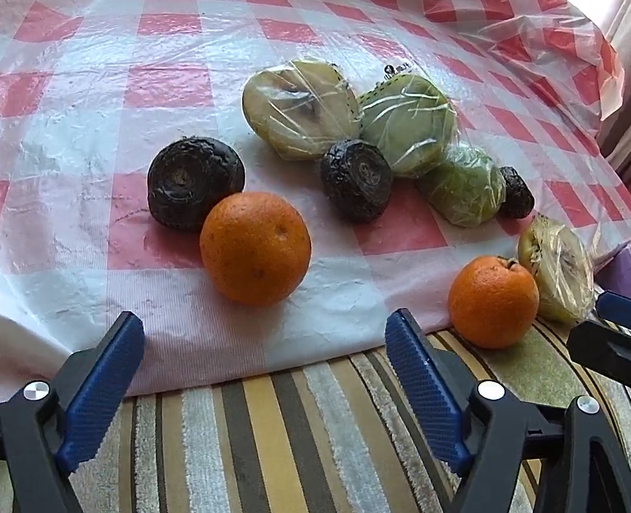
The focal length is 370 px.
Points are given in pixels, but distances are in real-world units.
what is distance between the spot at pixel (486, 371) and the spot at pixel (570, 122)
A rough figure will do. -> 50 cm.
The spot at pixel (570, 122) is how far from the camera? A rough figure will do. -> 44 cm.
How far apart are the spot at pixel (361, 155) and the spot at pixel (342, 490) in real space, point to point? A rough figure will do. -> 14 cm.
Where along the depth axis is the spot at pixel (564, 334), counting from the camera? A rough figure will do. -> 17 cm.
